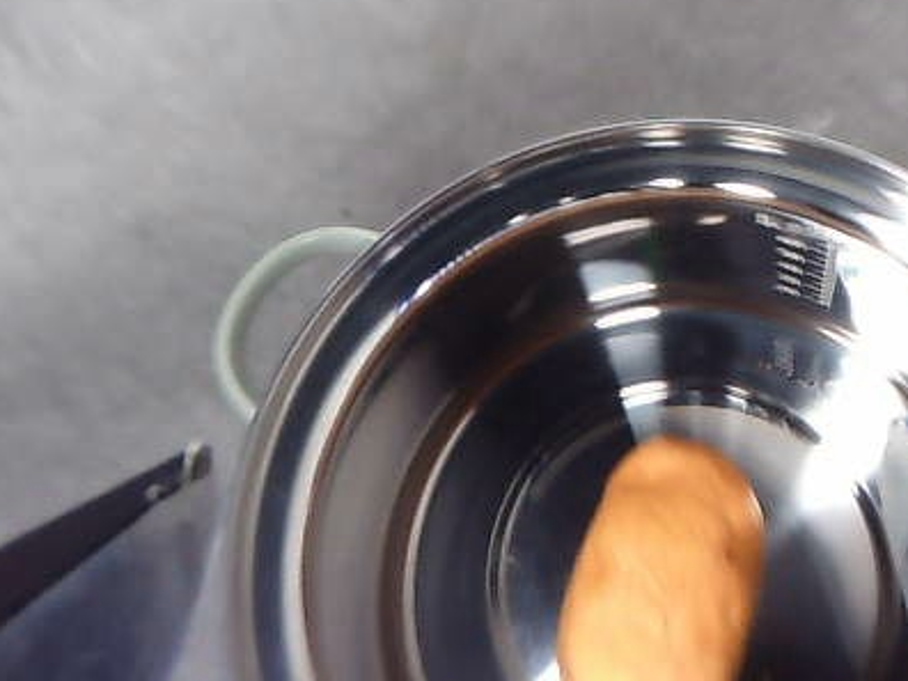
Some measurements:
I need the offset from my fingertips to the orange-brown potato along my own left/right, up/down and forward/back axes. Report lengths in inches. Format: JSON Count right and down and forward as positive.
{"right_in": 1.2, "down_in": 4.2, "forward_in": 4.8}
